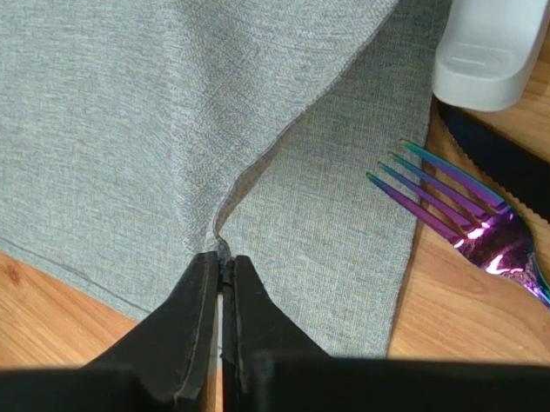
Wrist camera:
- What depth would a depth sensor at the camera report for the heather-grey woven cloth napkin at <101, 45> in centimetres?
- 29.0 cm
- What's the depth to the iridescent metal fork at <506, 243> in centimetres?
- 22.0 cm
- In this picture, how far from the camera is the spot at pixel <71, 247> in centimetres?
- 33.8 cm
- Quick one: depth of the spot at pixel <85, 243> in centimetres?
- 33.1 cm
